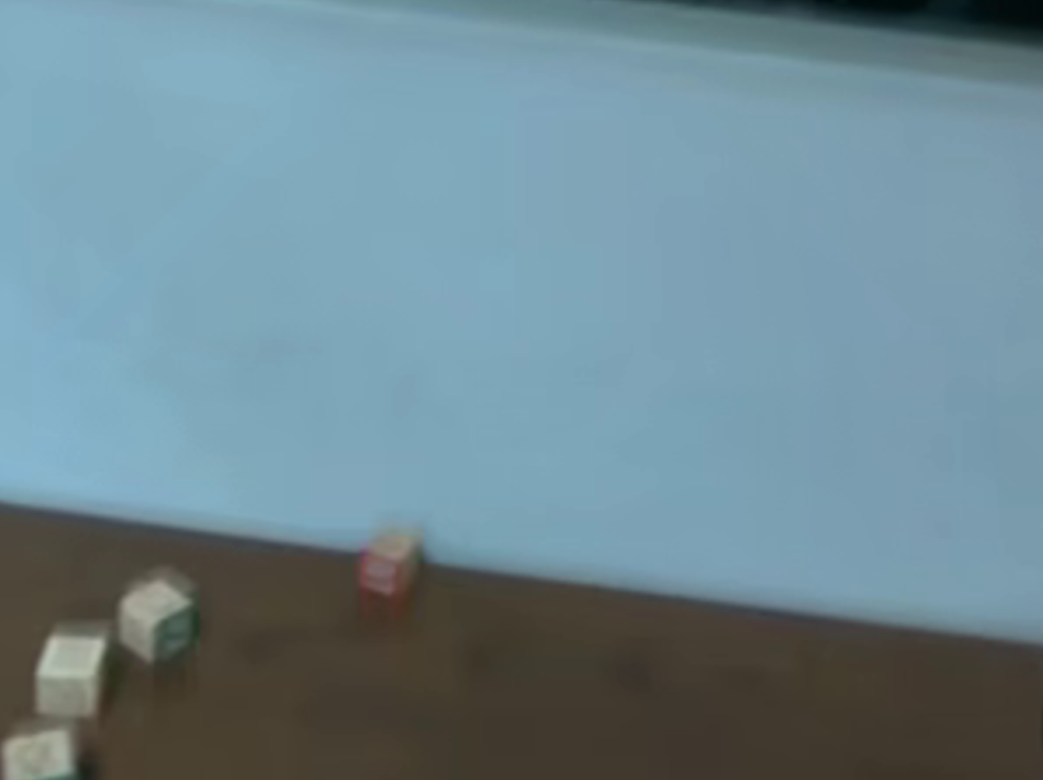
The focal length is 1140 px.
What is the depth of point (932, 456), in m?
0.713
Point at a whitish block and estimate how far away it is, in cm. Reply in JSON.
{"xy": [71, 666], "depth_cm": 59.7}
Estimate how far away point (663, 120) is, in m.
0.646
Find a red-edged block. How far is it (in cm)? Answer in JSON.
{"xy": [390, 557], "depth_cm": 71.5}
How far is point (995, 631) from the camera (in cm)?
75.7
